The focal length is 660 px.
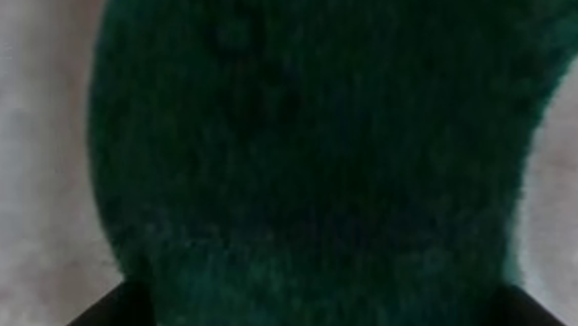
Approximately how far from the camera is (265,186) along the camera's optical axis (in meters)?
0.091

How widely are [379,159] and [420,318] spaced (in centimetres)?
2.3

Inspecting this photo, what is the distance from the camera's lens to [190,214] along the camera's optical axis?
93mm

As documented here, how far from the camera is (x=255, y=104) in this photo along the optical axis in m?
0.089

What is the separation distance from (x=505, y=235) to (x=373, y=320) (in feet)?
0.072

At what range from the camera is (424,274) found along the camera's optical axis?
9.3 centimetres

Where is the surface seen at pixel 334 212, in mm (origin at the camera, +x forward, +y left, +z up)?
(91, -6, -7)

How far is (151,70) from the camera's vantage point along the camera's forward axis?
9.0cm

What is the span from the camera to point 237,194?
91 mm

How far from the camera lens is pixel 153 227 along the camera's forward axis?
9.5 centimetres

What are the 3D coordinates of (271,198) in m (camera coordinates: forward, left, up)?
(0.091, 0.002, -0.005)

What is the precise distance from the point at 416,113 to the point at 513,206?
0.020 meters

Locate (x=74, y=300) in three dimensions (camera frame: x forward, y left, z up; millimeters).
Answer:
(114, 35, -22)

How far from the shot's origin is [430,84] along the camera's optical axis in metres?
0.087

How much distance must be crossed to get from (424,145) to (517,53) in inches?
0.71

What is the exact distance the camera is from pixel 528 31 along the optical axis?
88 mm

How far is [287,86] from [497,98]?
29 mm
